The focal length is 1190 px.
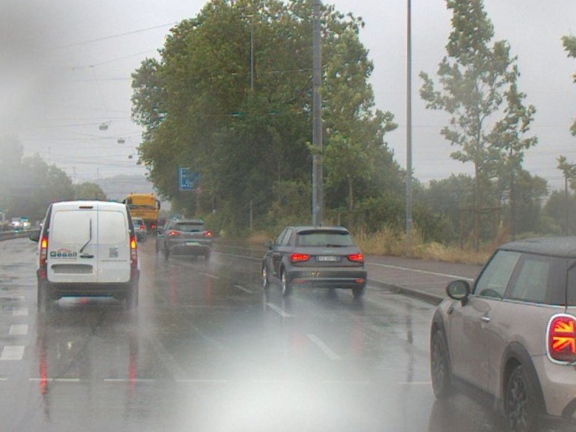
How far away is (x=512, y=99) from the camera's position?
3812 cm

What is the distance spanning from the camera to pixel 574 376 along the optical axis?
7.53m

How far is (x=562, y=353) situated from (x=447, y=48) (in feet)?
102

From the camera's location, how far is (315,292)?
2300 centimetres

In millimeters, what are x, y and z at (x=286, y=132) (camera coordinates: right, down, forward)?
(-127, -4284, 64608)

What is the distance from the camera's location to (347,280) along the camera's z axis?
76.8 ft

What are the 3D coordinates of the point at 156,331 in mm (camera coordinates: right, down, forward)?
(-1849, 1549, 16656)

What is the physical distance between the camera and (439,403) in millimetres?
10437

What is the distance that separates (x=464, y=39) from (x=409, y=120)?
14.5ft

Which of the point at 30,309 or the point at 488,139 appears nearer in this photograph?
the point at 30,309

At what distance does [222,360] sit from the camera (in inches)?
523

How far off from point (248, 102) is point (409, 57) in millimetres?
23684

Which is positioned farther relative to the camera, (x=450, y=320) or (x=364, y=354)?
(x=364, y=354)

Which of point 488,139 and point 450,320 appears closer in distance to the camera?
point 450,320

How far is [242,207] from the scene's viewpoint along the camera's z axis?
69543 millimetres

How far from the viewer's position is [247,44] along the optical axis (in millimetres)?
67840

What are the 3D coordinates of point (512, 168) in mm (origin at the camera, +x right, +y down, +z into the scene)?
(6852, -1399, 37081)

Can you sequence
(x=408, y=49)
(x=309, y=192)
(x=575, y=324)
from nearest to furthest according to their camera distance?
(x=575, y=324) < (x=408, y=49) < (x=309, y=192)

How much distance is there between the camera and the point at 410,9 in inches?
1601

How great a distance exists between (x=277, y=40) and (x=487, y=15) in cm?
3003

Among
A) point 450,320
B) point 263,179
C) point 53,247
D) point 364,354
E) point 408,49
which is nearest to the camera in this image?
point 450,320

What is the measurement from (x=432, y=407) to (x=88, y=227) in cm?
1045

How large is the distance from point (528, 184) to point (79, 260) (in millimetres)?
21233
